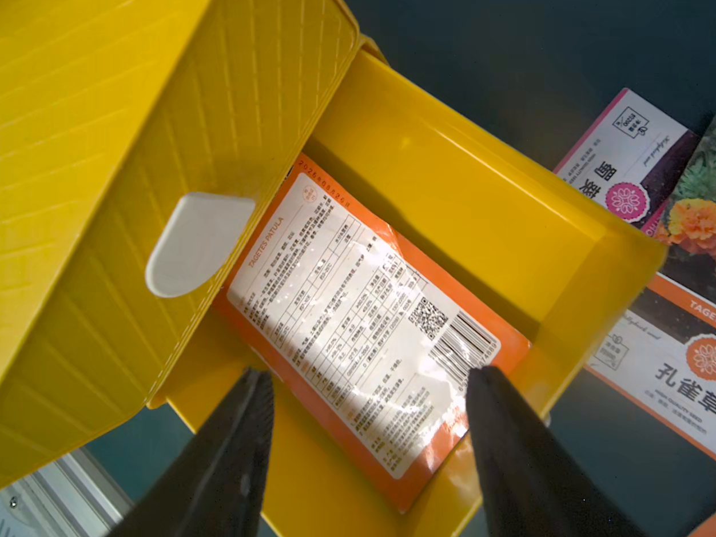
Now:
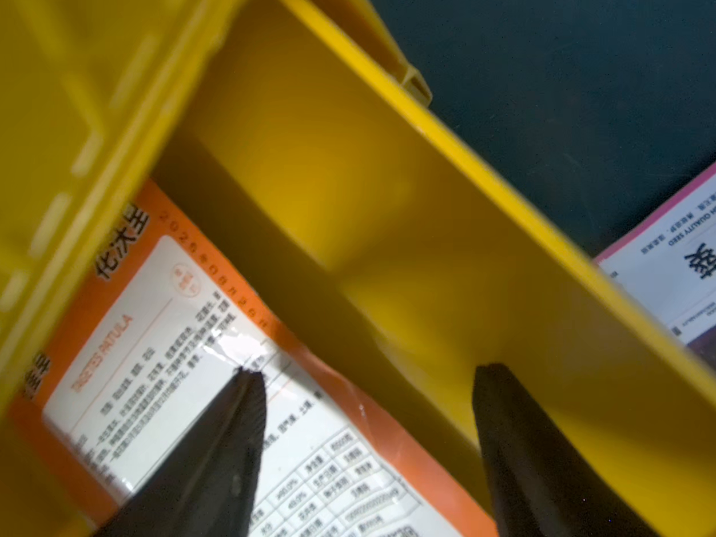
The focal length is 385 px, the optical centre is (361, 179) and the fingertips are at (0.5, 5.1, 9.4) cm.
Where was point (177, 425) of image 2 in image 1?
[299, 277]
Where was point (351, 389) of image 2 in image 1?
[386, 230]
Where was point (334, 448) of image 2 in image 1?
[384, 267]
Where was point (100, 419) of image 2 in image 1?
[263, 280]
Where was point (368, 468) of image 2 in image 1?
[401, 271]
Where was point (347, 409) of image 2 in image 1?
[385, 239]
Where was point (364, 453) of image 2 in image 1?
[398, 263]
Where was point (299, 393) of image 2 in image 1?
[365, 242]
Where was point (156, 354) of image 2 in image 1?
[294, 235]
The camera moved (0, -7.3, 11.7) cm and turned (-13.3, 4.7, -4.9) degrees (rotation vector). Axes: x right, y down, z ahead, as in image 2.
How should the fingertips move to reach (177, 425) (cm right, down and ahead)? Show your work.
Same point in image 1: (299, 277)
Lens distortion: small
Corrected for the turn = (299, 277) rotated by (13.3, -4.7, 4.9) degrees = (264, 180)
Parallax in y = 180 − 425 = -245 px
Pixels from centre = 180 − 179 = 1 px
Depth = (focal length × move down − pixels from centre × move ahead) ÷ parallax = (385 × (-7.3) − 1 × 11.7) ÷ (-245) = (-2810.5 − 11.7) ÷ (-245) = -2822.2 ÷ (-245) = 11.5 cm
Right of the camera ≈ -5.5 cm
Down from the camera ≈ 6.9 cm
Offset = (right, down, depth) − fingertips = (-5.5, 6.9, 11.5) − (0.5, 5.1, 9.4) = (-6.0, 1.8, 2.1) cm
Would closing now pinch that exact spot? no
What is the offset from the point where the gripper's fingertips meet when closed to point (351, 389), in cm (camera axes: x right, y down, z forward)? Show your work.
Same point in image 1: (386, 230)
Lens distortion: small
Corrected for the turn = (386, 230) rotated by (13.3, -4.7, 4.9) degrees = (354, 141)
Parallax in y = 141 − 389 = -248 px
Pixels from centre = 141 − 179 = -38 px
Depth = (focal length × move down − pixels from centre × move ahead) ÷ parallax = (385 × (-7.3) − (-38) × 11.7) ÷ (-248) = (-2810.5 − (-444.6)) ÷ (-248) = -2365.9 ÷ (-248) = 9.5 cm
Right of the camera ≈ -0.2 cm
Down from the camera ≈ 4.9 cm
Offset = (right, down, depth) − fingertips = (-0.2, 4.9, 9.5) − (0.5, 5.1, 9.4) = (-0.7, -0.2, 0.1) cm
Would closing now pinch that exact spot? yes
